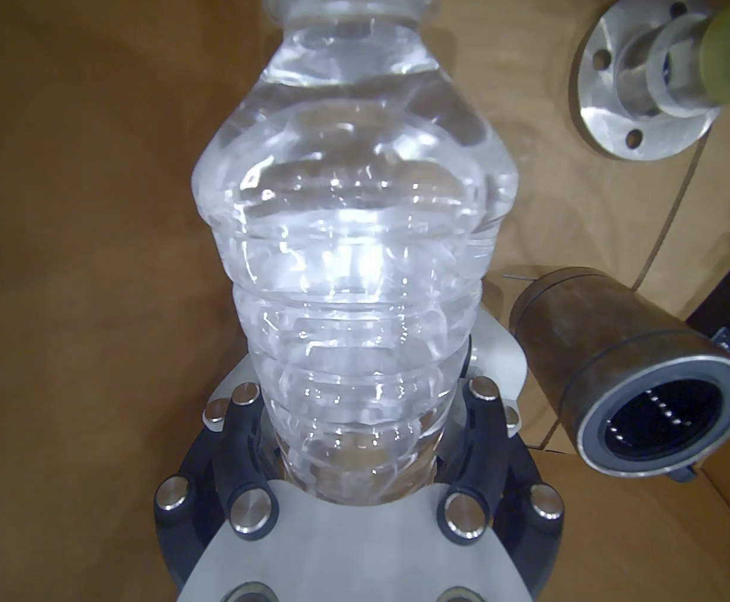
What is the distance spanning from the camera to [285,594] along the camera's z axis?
4.9 cm

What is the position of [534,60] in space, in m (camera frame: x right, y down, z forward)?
(0.066, -0.094, 0.105)

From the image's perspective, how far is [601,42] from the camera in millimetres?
95

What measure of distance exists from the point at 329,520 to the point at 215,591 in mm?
24

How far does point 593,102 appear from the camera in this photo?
0.10m

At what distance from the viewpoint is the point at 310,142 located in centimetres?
5.3

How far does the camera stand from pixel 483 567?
0.180 feet

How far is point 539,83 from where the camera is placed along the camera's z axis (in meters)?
0.11

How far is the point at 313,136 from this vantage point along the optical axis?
0.05 m

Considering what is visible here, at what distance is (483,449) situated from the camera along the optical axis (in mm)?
71

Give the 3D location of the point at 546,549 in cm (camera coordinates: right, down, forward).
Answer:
(4.0, 5.5, 6.1)

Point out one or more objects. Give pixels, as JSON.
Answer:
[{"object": "clear water bottle", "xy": [355, 224]}, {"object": "hollow bore", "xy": [664, 419]}]
